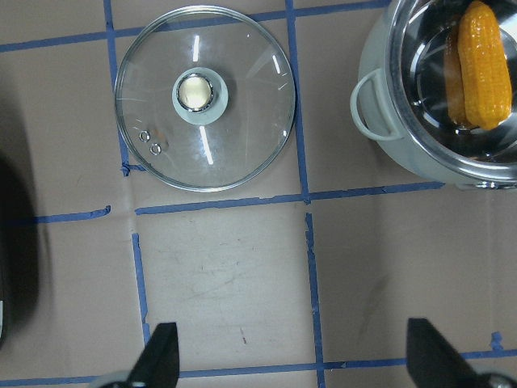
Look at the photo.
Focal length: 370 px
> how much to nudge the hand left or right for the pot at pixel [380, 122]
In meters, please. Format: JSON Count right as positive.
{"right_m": 0.111}
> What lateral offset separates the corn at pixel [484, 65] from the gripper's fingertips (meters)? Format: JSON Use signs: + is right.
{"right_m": 0.224}
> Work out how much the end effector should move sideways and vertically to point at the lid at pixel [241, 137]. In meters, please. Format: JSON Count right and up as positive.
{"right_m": -0.038, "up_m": 0.098}
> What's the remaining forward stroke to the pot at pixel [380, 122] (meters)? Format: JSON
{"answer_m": 0.236}
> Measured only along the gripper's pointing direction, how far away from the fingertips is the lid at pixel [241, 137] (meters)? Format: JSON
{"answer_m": 0.351}
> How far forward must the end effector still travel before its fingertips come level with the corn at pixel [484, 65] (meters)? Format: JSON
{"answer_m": 0.250}
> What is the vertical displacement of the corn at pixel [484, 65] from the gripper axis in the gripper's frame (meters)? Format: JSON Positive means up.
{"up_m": 0.170}
